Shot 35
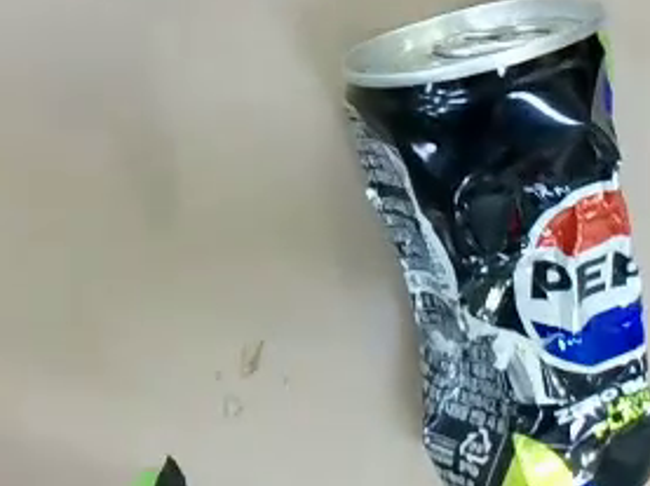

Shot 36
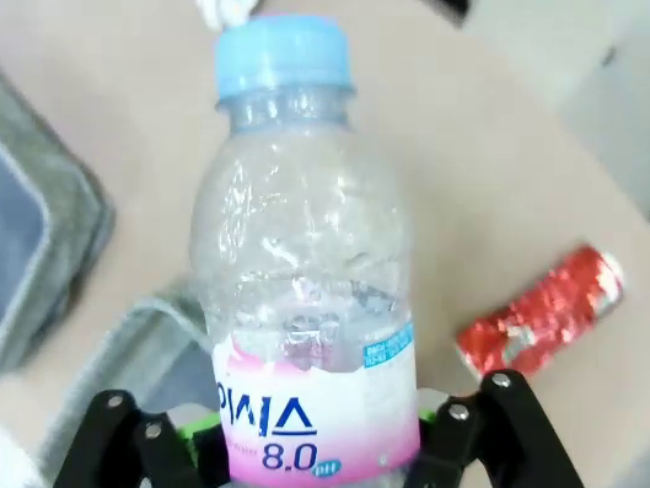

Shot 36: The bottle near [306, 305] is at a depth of 4 inches.
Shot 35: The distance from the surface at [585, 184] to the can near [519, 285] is 1 inch.
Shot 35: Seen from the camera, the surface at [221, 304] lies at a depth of 8 inches.
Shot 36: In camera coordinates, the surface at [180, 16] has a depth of 13 inches.
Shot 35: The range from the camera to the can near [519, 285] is 6 inches.
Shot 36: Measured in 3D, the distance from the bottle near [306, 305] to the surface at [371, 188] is 1 inch.
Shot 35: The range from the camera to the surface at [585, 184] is 6 inches.
